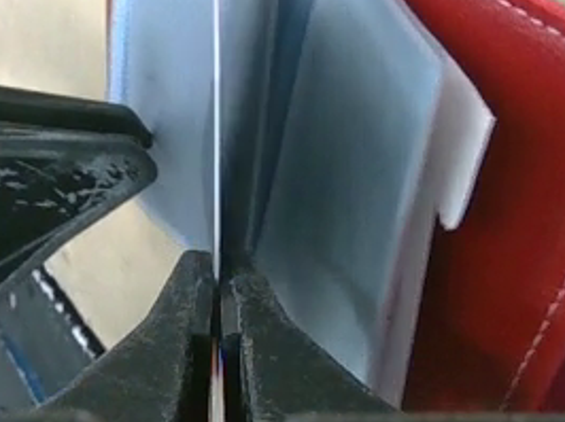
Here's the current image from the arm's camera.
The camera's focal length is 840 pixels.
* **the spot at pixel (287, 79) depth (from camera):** 15.6 centimeters
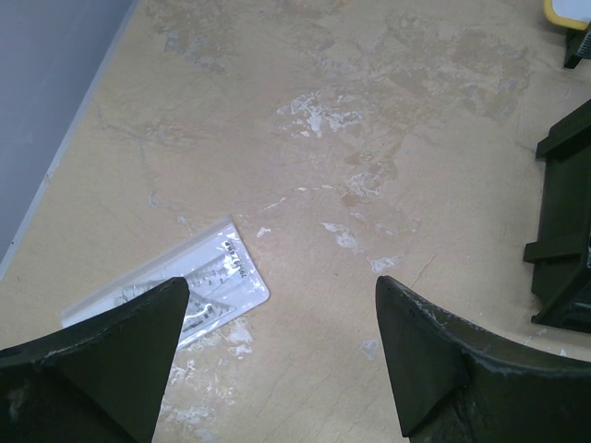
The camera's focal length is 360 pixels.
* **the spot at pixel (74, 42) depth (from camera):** 35.7 centimeters
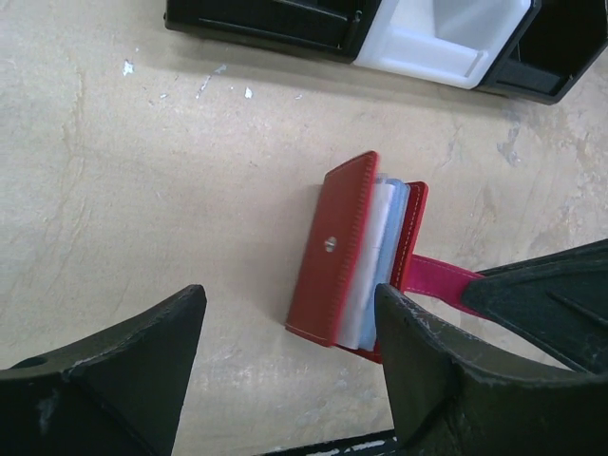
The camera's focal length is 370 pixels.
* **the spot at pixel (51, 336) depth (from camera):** 18.4 centimeters
